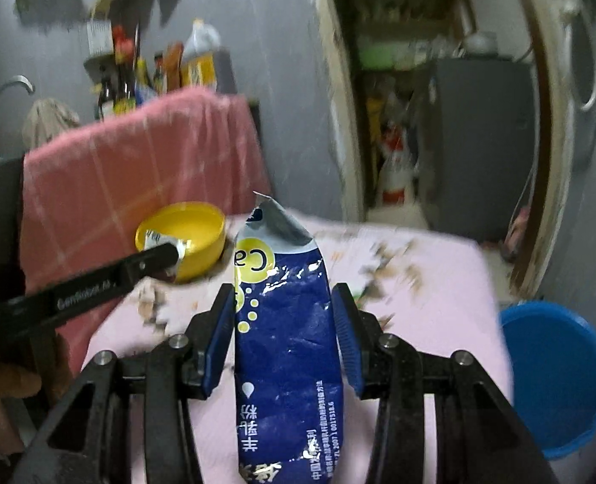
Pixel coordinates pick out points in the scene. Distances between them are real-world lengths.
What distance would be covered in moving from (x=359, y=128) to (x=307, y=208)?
0.958 feet

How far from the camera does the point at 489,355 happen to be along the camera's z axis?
0.553 ft

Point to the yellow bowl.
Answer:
[191, 239]

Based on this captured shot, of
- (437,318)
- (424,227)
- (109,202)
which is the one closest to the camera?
(437,318)

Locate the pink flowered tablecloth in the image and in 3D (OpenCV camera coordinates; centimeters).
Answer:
[422,280], at (13.5, 4.2, 25.9)

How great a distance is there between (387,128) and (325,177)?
0.986 m

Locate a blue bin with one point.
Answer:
[558,373]

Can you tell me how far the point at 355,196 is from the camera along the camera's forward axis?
2.452 feet

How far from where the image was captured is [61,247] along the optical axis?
0.718 ft

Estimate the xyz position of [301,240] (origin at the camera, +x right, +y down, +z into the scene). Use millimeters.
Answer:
(2, -1, 129)

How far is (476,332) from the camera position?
191 millimetres

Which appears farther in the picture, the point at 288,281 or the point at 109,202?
the point at 109,202

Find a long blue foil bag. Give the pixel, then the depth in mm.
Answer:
[286,339], 100 mm

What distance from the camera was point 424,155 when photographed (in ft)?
4.000

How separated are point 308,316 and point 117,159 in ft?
1.126

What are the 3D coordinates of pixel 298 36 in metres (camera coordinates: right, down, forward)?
(0.011, -0.538, 0.532)

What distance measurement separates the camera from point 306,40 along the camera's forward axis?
0.534 metres

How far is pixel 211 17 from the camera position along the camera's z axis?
534 mm

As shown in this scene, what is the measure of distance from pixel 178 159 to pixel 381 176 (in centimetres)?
138.7

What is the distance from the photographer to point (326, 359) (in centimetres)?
9.7
